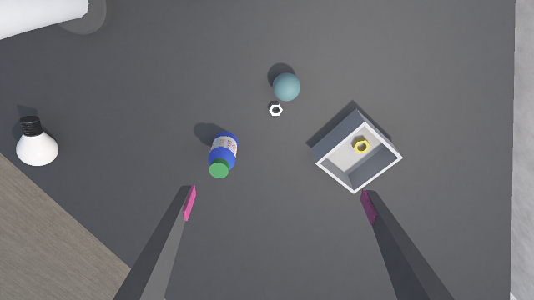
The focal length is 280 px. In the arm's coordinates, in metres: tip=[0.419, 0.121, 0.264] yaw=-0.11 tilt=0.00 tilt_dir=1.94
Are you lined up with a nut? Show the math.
Nut: pixel (275, 112)
Going straight down, the gripper lands at: (271, 58)
Offset right in the image: about 0.011 m
Offset up in the image: about -0.087 m
Image right, in the arm's axes = (cos(yaw), sin(yaw)) = (cos(-0.11), sin(-0.11)) = (0.994, -0.110)
Image up, in the arm's axes = (-sin(yaw), cos(yaw)) = (0.110, 0.994)
Move = offset right * image right + offset up * image up = 0.011 * (0.994, -0.110) + (-0.087) * (0.110, 0.994) = (0.001, -0.088) m
Target = tip + move = (0.419, 0.121) + (0.001, -0.088) = (0.420, 0.033) m
Length of the move = sqrt(0.001^2 + (-0.088)^2) = 0.088 m
Lined up (within 0.02 m)? 0.088 >= 0.02, so no
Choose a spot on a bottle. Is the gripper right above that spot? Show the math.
Bottle: pixel (222, 154)
Going straight down, the gripper lands at: (271, 58)
Offset right in the image: about -0.073 m
Offset up in the image: about -0.134 m
Image right, in the arm's axes = (cos(yaw), sin(yaw)) = (cos(-0.11), sin(-0.11)) = (0.994, -0.110)
Image up, in the arm's axes = (-sin(yaw), cos(yaw)) = (0.110, 0.994)
Move = offset right * image right + offset up * image up = -0.073 * (0.994, -0.110) + (-0.134) * (0.110, 0.994) = (-0.087, -0.125) m
Target = tip + move = (0.419, 0.121) + (-0.087, -0.125) = (0.332, -0.004) m
Length of the move = sqrt((-0.087)^2 + (-0.125)^2) = 0.152 m
Lined up (within 0.02 m)? 0.152 >= 0.02, so no
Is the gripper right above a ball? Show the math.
Ball: pixel (286, 87)
Going straight down, the gripper lands at: (271, 58)
Offset right in the image: about 0.022 m
Offset up in the image: about -0.030 m
Image right, in the arm's axes = (cos(yaw), sin(yaw)) = (cos(-0.11), sin(-0.11)) = (0.994, -0.110)
Image up, in the arm's axes = (-sin(yaw), cos(yaw)) = (0.110, 0.994)
Move = offset right * image right + offset up * image up = 0.022 * (0.994, -0.110) + (-0.030) * (0.110, 0.994) = (0.019, -0.032) m
Target = tip + move = (0.419, 0.121) + (0.019, -0.032) = (0.438, 0.089) m
Length of the move = sqrt(0.019^2 + (-0.032)^2) = 0.037 m
Lined up (within 0.02 m)? 0.037 >= 0.02, so no
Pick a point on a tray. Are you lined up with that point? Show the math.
Tray: pixel (346, 157)
Going straight down, the gripper lands at: (271, 58)
Offset right in the image: about 0.147 m
Offset up in the image: about -0.174 m
Image right, in the arm's axes = (cos(yaw), sin(yaw)) = (cos(-0.11), sin(-0.11)) = (0.994, -0.110)
Image up, in the arm's axes = (-sin(yaw), cos(yaw)) = (0.110, 0.994)
Move = offset right * image right + offset up * image up = 0.147 * (0.994, -0.110) + (-0.174) * (0.110, 0.994) = (0.127, -0.189) m
Target = tip + move = (0.419, 0.121) + (0.127, -0.189) = (0.546, -0.068) m
Length of the move = sqrt(0.127^2 + (-0.189)^2) = 0.228 m
Lined up (within 0.02 m)? 0.228 >= 0.02, so no
